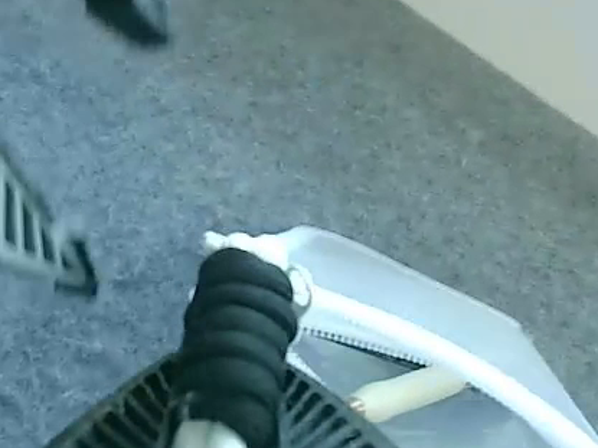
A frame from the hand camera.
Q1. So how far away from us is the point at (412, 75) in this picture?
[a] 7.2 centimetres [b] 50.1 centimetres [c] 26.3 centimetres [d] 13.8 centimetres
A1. [b] 50.1 centimetres

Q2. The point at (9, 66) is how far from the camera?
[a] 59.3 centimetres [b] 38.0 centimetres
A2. [b] 38.0 centimetres

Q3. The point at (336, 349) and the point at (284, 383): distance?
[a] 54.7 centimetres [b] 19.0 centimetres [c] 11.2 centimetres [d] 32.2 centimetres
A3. [b] 19.0 centimetres

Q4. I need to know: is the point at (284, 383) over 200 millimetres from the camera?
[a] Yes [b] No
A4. [b] No

